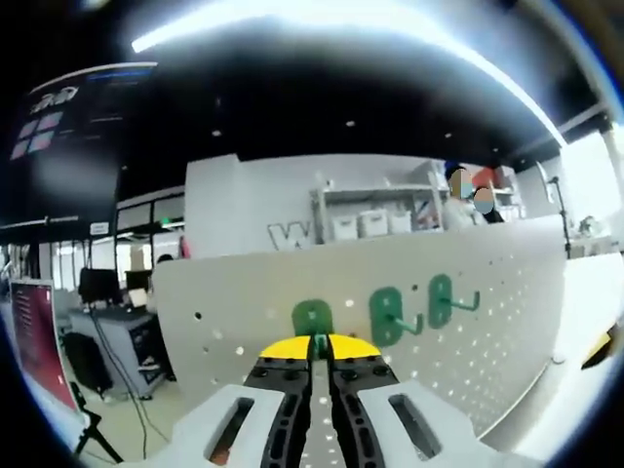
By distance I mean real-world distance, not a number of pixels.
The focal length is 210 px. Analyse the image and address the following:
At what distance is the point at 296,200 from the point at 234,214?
2.691 ft

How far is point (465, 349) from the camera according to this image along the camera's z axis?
0.139 m

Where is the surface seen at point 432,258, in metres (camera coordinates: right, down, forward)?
(0.090, 0.016, 0.142)

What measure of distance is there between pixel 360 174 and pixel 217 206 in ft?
6.502

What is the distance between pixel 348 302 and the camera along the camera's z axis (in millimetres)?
130

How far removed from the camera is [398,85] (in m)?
1.622

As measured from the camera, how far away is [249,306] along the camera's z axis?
0.401 ft

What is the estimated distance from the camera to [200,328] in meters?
0.116

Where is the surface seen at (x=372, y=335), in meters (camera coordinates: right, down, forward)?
(0.040, 0.068, 0.130)

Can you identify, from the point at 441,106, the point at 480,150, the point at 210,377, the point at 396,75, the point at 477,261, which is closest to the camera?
the point at 210,377

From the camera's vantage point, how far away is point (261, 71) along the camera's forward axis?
54.68 inches

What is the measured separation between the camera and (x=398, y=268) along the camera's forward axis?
0.137 metres

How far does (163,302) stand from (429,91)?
2.694 metres

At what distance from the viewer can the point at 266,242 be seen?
2.532 m

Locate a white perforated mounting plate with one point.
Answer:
(487, 331)

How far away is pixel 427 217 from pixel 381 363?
3.039 meters

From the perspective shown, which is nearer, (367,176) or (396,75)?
(396,75)

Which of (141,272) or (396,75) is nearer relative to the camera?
(396,75)
